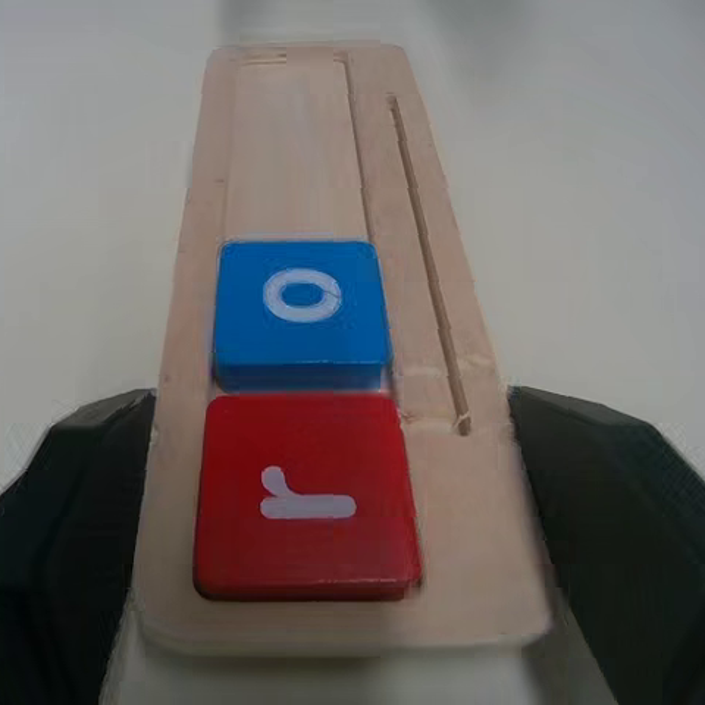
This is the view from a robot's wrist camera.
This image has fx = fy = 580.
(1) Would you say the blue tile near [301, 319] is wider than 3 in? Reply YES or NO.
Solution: NO
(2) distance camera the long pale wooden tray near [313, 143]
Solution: 5.9 in from the camera.
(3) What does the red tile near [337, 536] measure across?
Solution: 1.2 in, roughly.
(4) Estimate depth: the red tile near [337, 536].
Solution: The camera is 3.2 in from the red tile near [337, 536].
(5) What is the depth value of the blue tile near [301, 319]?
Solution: 4.1 in from the camera.
